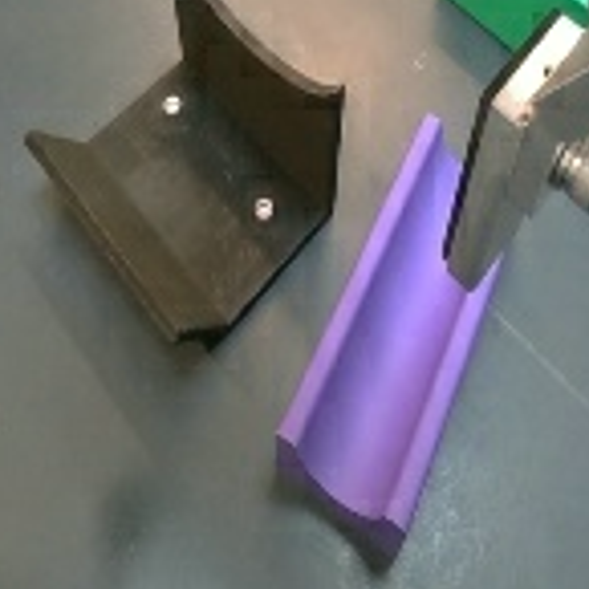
[request] What depth does the camera see pixel (111, 343) at?
(A) 17 cm (B) 31 cm
[reply] B
[request] Does pixel (249, 229) lie beyond 10 cm of the camera?
(A) No (B) Yes
[reply] B
[request] Given pixel (473, 420) and pixel (534, 140), return the one farther from the camera.
(A) pixel (473, 420) (B) pixel (534, 140)
[reply] A
